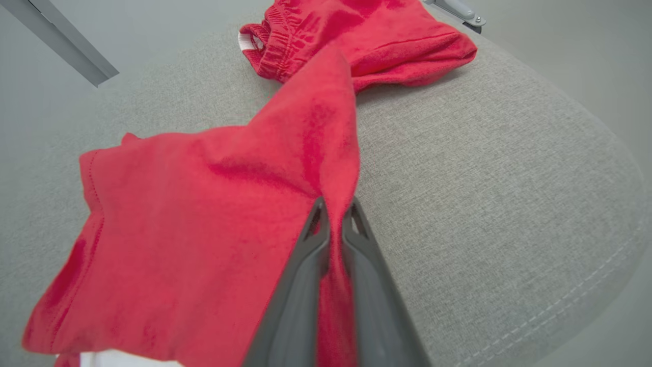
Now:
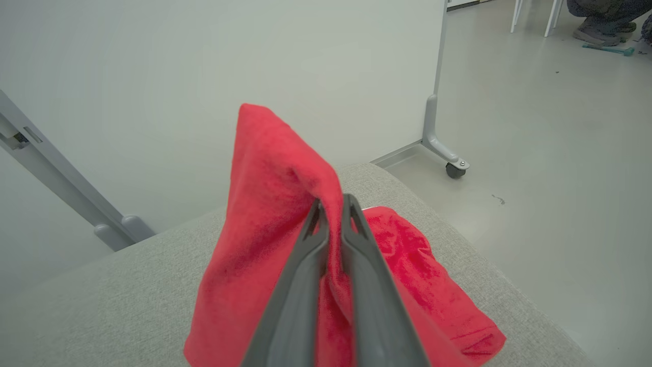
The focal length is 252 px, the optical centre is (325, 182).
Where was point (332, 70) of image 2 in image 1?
out of view
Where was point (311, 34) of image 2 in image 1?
out of view
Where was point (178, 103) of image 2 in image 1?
out of view
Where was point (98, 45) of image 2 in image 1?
out of view
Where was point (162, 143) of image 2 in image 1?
out of view
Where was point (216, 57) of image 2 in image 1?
out of view
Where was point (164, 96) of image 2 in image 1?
out of view
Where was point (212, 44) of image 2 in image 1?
out of view
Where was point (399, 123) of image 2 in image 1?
out of view
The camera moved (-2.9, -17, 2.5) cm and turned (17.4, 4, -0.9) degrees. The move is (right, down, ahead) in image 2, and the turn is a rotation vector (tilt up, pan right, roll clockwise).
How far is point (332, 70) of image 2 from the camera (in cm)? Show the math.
In image 1: out of view, so can't triangulate
Depth: about 65.3 cm
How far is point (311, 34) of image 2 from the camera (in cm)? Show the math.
In image 1: out of view, so can't triangulate
Depth: about 58.0 cm
